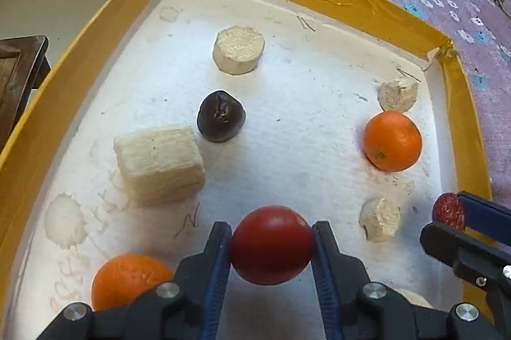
Prompt: To pick up the dark round fruit, how wide is it across?
Response: Just about 2.3 cm.

Prompt: I want the one farther from the camera, the dark round fruit or the smooth red tomato.
Response: The dark round fruit is the more distant one.

Prompt: what is distance of the yellow-rimmed tray to the camera
Response: The yellow-rimmed tray sits about 9.2 cm away.

